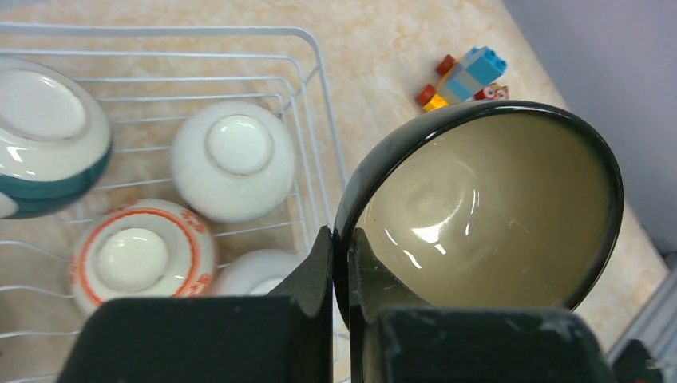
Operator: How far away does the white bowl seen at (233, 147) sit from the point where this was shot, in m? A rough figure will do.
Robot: 0.28 m from the camera.
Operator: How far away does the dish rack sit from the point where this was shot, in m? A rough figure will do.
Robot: 0.36 m from the camera.
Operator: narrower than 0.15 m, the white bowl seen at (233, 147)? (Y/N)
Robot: Y
